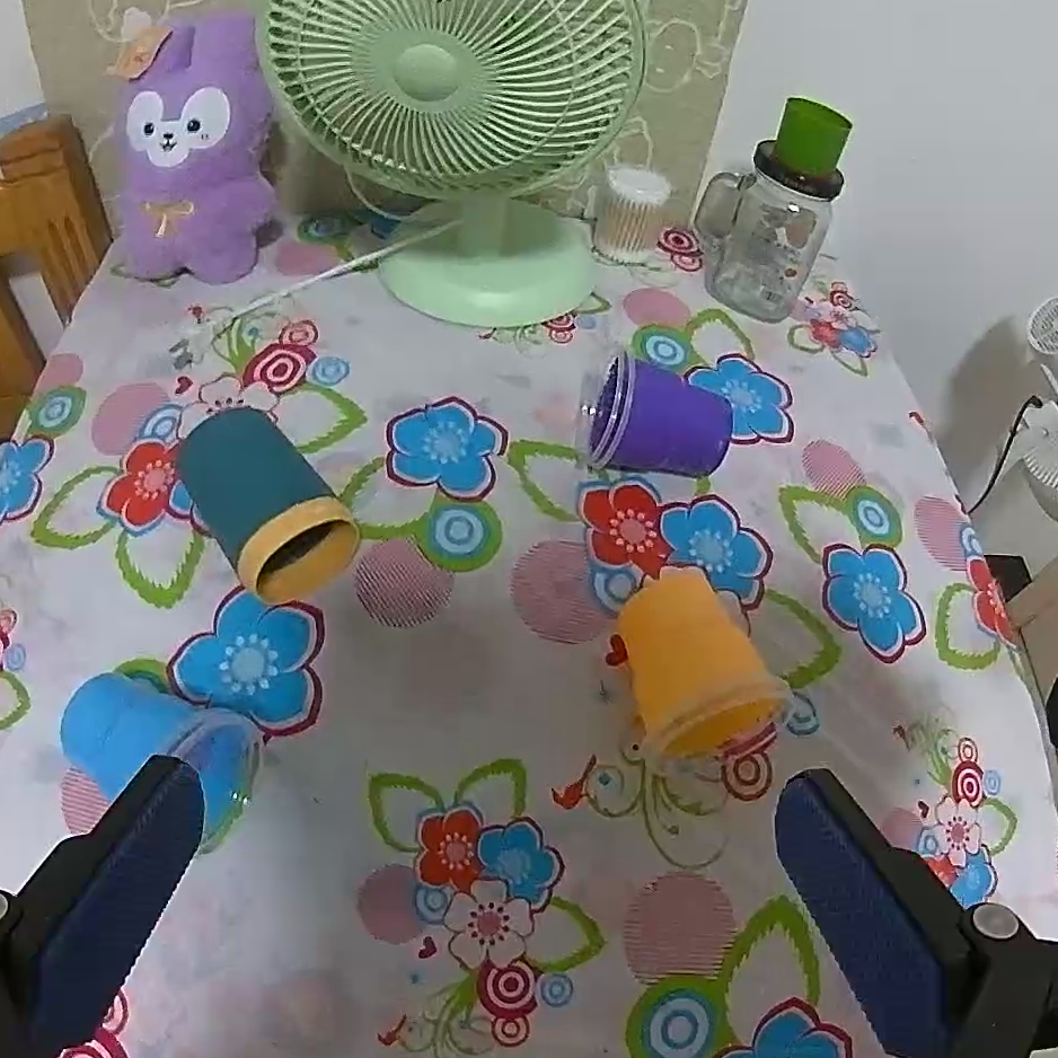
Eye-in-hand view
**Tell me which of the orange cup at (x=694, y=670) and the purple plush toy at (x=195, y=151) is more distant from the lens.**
The purple plush toy.

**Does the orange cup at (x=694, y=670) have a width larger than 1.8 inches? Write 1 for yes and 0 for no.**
1

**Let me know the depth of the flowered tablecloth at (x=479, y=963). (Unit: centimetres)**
Around 28.1 centimetres.

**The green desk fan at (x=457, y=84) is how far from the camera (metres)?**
Around 0.296 metres.

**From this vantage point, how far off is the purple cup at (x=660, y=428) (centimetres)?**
Around 38.5 centimetres.

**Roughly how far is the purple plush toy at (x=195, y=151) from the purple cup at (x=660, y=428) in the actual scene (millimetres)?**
Around 397 millimetres.

